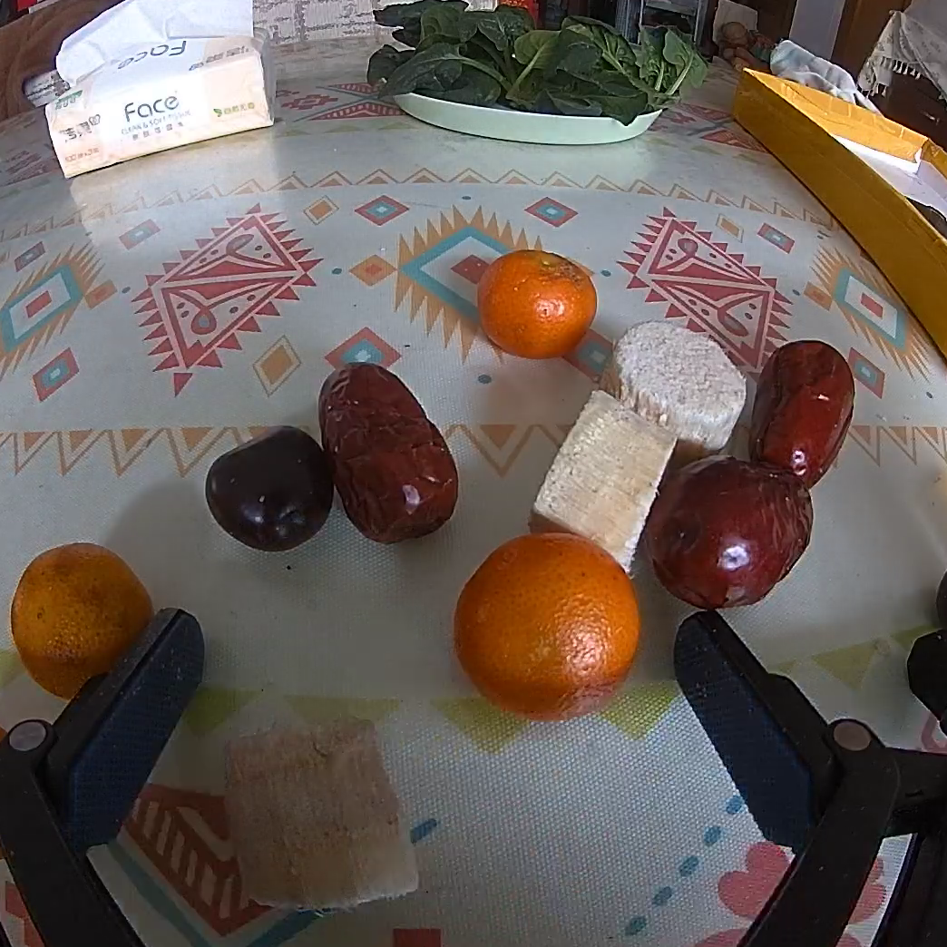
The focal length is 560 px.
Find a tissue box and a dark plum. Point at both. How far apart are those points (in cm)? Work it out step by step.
Tissue box: pixel (162, 99), depth ~ 24.0 cm
Dark plum: pixel (268, 487), depth ~ 10.9 cm
Offset across the image ~ 23.9 cm
Depth offset = 24.0 - 10.9 = 13.1 cm
Total distance = sqrt(offset across the image**2 + depth offset**2) = sqrt(23.9**2 + 13.1**2) = 27.3 cm
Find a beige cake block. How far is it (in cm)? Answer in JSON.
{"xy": [315, 814], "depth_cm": 7.0}
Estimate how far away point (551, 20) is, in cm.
236.0
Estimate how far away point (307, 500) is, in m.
0.11
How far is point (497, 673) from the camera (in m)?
0.09
